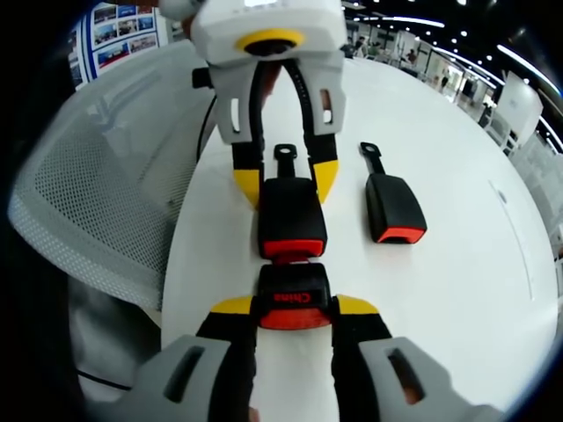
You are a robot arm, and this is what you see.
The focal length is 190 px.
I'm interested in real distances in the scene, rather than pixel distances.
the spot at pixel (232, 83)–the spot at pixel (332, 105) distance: 71 mm
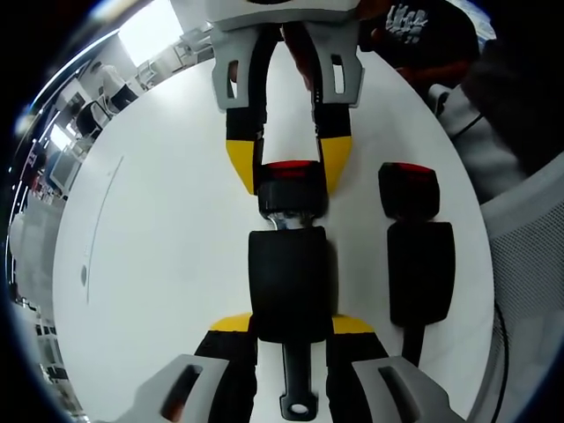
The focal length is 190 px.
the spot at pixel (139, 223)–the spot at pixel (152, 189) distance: 46 mm
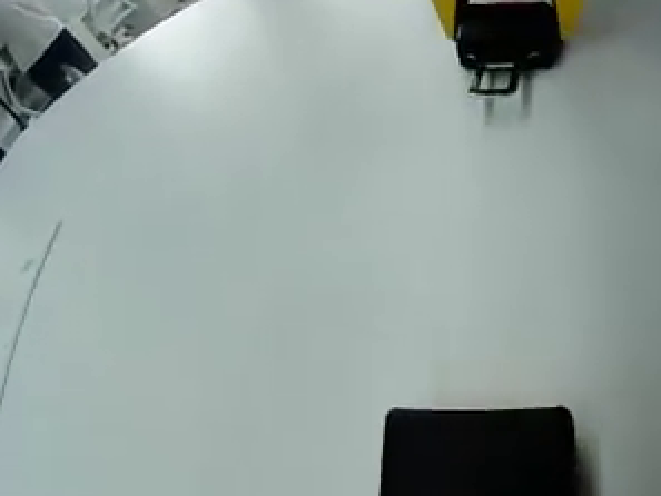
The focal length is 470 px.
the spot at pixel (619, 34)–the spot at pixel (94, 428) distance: 365 mm
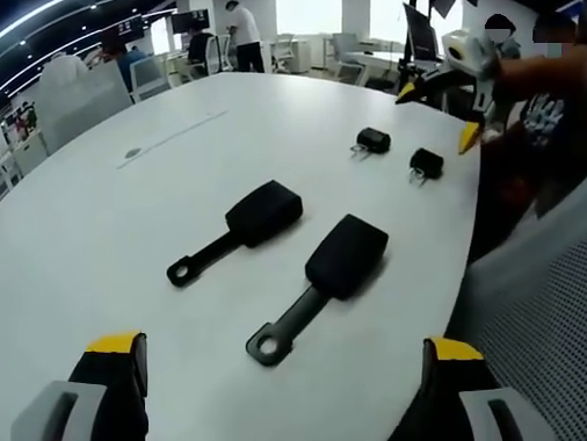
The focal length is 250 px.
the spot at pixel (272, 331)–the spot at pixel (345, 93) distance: 675 mm
